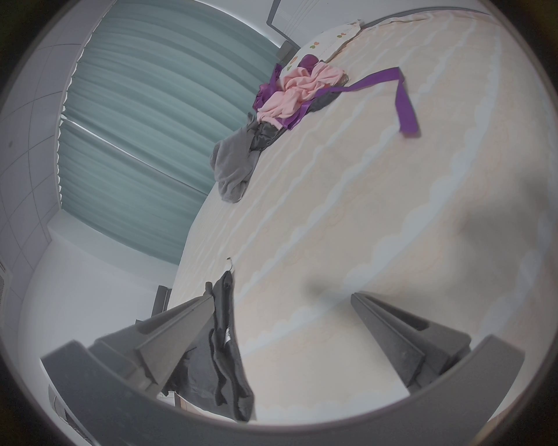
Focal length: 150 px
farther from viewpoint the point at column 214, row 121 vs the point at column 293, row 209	the point at column 214, row 121
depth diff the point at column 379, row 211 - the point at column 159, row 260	-2049 mm
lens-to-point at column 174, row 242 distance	2023 mm
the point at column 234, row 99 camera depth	1114 mm
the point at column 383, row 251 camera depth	88 mm
